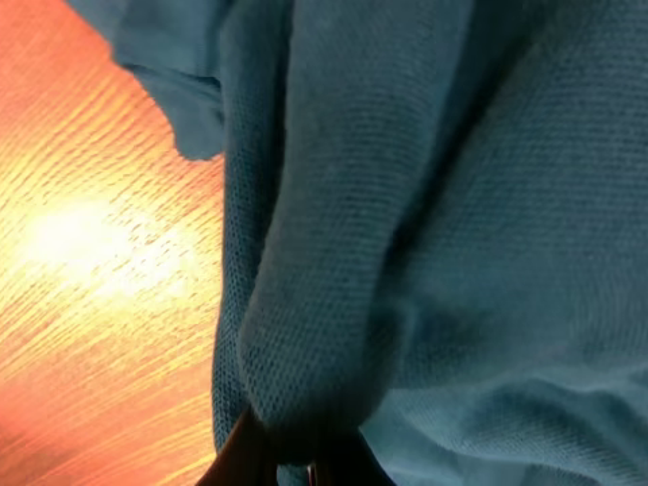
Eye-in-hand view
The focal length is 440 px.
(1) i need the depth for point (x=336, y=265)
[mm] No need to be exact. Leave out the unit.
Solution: 80
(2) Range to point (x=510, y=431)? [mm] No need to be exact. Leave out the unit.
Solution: 159
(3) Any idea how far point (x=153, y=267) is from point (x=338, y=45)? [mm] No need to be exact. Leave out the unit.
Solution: 127
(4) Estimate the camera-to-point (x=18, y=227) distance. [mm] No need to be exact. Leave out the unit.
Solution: 191
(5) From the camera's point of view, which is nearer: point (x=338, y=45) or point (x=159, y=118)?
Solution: point (x=338, y=45)
